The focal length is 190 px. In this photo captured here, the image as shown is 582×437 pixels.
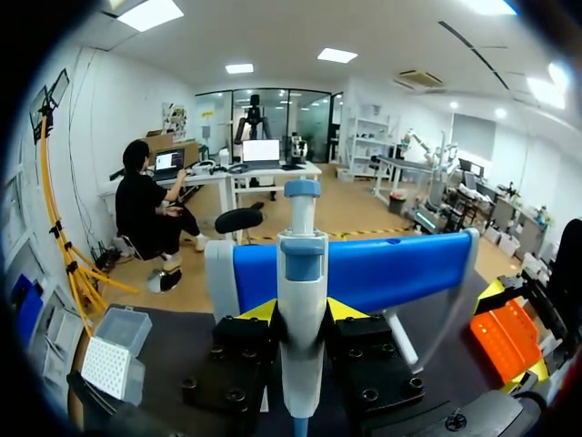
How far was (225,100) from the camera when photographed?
14.174 ft

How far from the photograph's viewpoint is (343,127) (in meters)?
4.255

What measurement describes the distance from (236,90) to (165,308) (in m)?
5.531

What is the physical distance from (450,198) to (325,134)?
161.14 inches

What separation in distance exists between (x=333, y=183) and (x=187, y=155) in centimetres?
282.6

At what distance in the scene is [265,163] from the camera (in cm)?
171.5

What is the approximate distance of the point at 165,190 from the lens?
1.093m

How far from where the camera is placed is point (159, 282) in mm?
1278

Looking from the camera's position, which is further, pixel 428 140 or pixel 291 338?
pixel 428 140

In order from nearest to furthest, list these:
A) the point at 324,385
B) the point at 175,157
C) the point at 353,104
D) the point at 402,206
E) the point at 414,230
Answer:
the point at 324,385 → the point at 175,157 → the point at 414,230 → the point at 402,206 → the point at 353,104

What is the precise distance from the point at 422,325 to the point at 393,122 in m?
4.989

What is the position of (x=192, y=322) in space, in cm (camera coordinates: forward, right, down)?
(32.7, -22.8, 20.0)

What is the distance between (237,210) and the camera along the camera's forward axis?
120.9 centimetres

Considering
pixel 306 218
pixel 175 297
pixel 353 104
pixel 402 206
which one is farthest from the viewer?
pixel 353 104

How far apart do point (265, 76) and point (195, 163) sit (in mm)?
3238

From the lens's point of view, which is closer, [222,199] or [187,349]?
[187,349]

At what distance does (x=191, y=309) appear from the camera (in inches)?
46.22

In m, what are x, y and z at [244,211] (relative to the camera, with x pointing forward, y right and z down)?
(1.215, -0.363, -0.105)

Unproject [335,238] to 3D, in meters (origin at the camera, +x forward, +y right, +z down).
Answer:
(2.073, 0.377, 0.121)

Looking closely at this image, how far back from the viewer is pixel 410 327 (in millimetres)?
340

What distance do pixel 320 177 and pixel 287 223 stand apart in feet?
7.459

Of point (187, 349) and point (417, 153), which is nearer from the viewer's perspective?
point (187, 349)

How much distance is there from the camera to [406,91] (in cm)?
344.8
